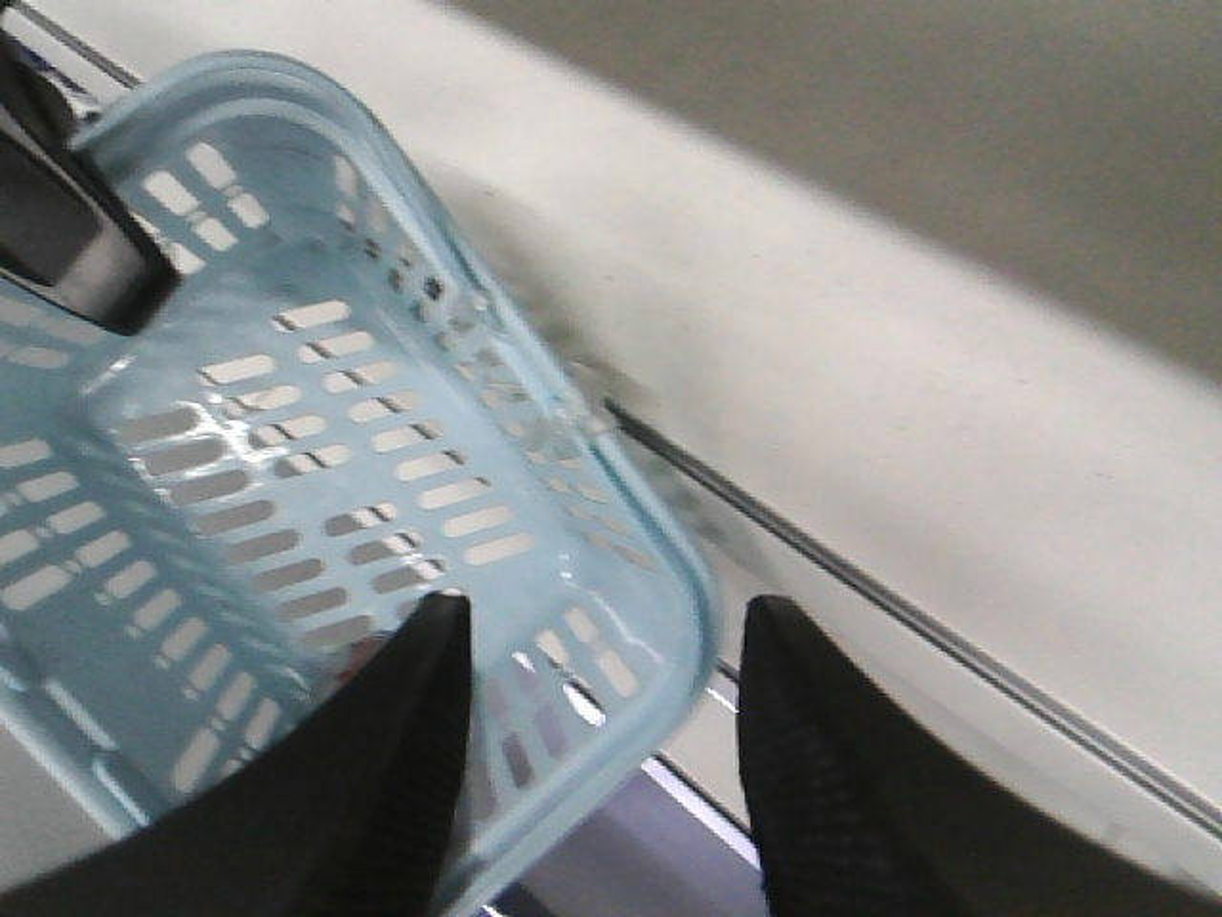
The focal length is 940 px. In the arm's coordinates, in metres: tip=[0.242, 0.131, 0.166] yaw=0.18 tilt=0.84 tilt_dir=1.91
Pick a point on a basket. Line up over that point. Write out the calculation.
Basket: at (337, 434)
Where the gripper would land: (708, 799)
Error right in the image ≈ -0.166 m
Error up in the image ≈ 0.160 m
Image right, in the arm's axes = (cos(yaw), sin(yaw)) = (cos(0.18), sin(0.18)) = (0.984, 0.179)
Image up, in the arm's axes = (-sin(yaw), cos(yaw)) = (-0.179, 0.984)
Move = error right × image right + error up × image up = -0.166 × (0.984, 0.179) + 0.160 × (-0.179, 0.984) = (-0.192, 0.128) m
Target = tip + move = (0.242, 0.131) + (-0.192, 0.128) = (0.050, 0.259) m
Distance to move = √((-0.192)² + 0.128²) = 0.231 m
Lined up to begin with (within 0.02 m)? 0.231 ≥ 0.02, so no
